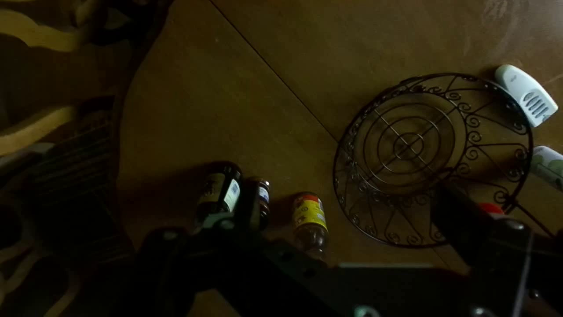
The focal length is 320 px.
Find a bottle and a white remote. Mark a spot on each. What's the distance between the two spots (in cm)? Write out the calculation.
Bottle: at (309, 223), depth ≈ 54.3 cm
White remote: at (536, 102), depth ≈ 54.4 cm
Difference across the image ≈ 43.2 cm
Depth difference = 54.4 - 54.3 = 0.1 cm
Distance = sqrt(difference across the image^2 + depth difference^2) = sqrt(43.2^2 + 0.1^2) = 43.2 cm
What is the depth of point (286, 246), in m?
0.096
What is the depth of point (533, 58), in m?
0.534
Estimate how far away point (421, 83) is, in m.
0.547
